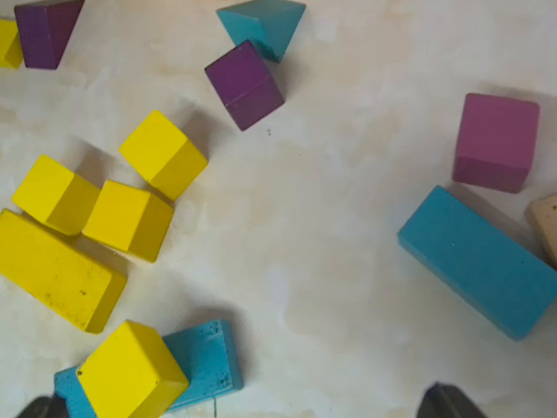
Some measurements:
Q1. Could you tell me how far apart the spot at (239,24) and the spot at (200,288) really are? Report lengths in centimeters. Tell me briefly.
A1. ~13.5 centimeters

Q2. Out of the spot at (200,288) and the spot at (556,232), which is closer in? Tell me briefly.
A2. The spot at (556,232).

Q3. The spot at (49,133) or the spot at (405,230), which one's closer? Tell me briefly.
A3. The spot at (405,230) is closest.

Q4. For my depth test, please say which of the spot at (303,400) and the spot at (62,31) is the farther object. Tell me briefly.
A4. Farther: the spot at (62,31)

